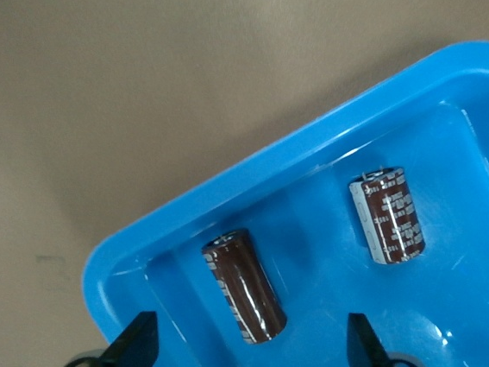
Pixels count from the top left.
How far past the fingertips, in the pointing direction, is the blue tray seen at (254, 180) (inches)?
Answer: 0.5 in.
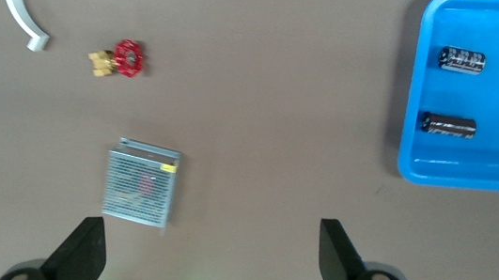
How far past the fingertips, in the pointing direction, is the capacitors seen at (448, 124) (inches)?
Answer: 12.7 in.
